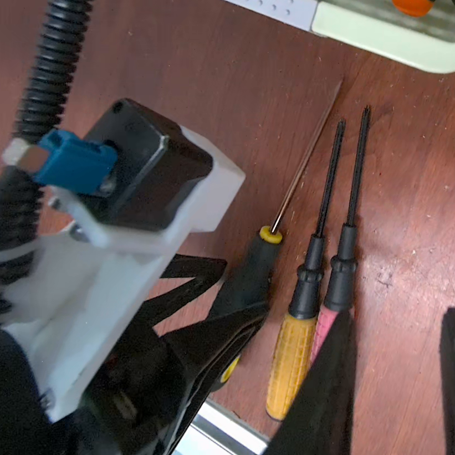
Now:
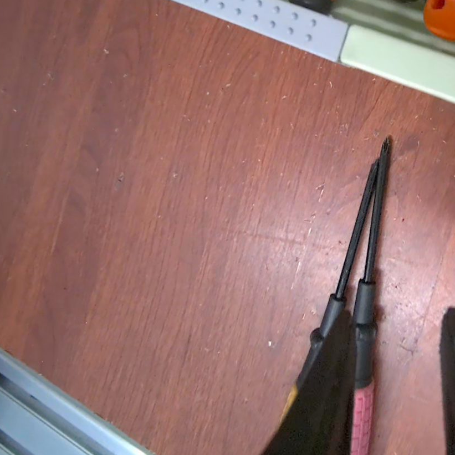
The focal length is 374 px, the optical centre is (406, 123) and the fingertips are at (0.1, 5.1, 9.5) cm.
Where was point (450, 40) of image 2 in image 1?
[412, 17]
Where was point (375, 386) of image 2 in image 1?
[356, 313]
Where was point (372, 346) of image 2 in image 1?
[353, 279]
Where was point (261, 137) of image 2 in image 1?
[261, 106]
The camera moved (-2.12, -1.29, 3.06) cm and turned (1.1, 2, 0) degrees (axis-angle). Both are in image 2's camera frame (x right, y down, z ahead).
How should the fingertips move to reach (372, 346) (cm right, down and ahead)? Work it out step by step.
Same point in image 1: (353, 279)
Lens distortion: small
With the camera's turn undone = (353, 279) rotated by (-1.1, -2, 0) degrees = (339, 288)
Shift in y = 288 - 346 = -58 px
Pixels from centre = 288 - 123 = 165 px
Depth = (focal length * move down - pixels from centre * move ahead) / shift = (374 * (-1.29) - 165 * 3.06) / (-58) = (-482.46 - 504.9) / (-58) = -987.36 / (-58) = 17.0 cm
Right of the camera: about -1.5 cm
Down from the camera: about 9.5 cm
Offset = (right, down, depth) - fingertips = (-1.5, 9.5, 17.0) - (0.1, 5.1, 9.5) = (-1.6, 4.4, 7.5) cm
Is that point where the fingertips would close? no
